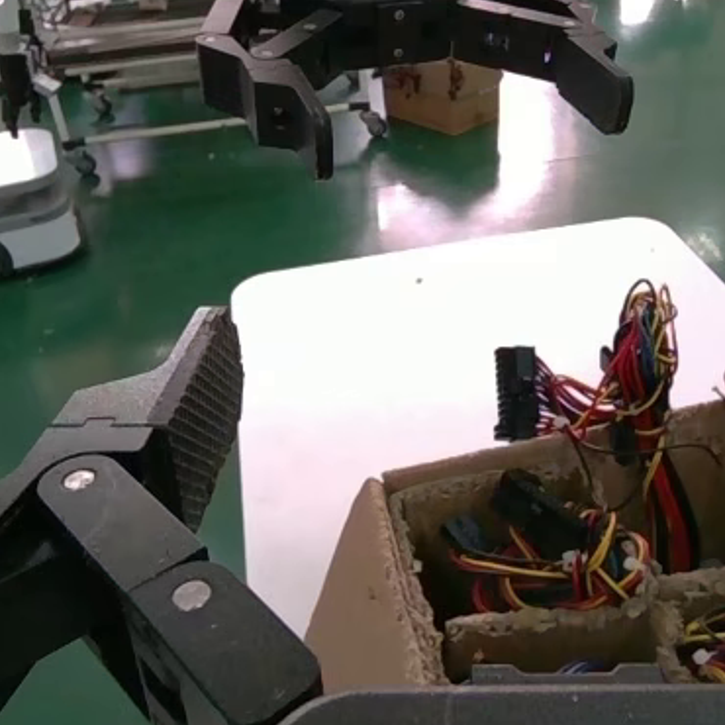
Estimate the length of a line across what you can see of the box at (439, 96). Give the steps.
Physical size ≈ 43.2 cm
Endpoints: (385, 96), (498, 96)
Size in pixels = 498 - 385 = 113 px
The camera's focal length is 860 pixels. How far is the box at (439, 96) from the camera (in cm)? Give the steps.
Depth = focal length · physical size / size in pixels = 860 · 43.2 / 113 = 328.8 cm
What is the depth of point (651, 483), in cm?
42.6
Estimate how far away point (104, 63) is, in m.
2.916
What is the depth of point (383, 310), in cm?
97.1
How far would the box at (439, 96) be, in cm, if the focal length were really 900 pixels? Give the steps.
Depth = focal length · physical size / size in pixels = 900 · 43.2 / 113 = 344.1 cm
